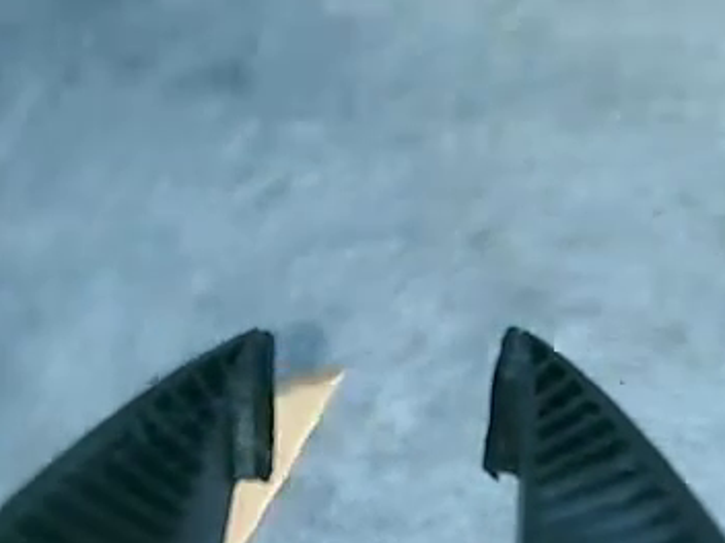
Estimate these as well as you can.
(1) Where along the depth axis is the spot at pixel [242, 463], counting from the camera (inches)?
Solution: 4.6 in
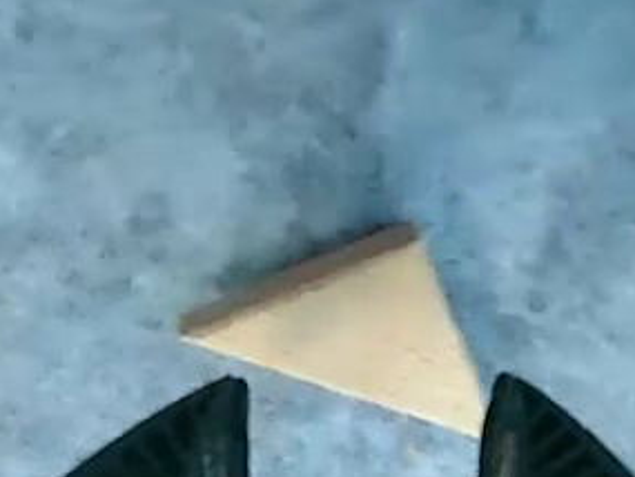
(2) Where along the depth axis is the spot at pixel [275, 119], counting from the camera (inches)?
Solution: 5.1 in
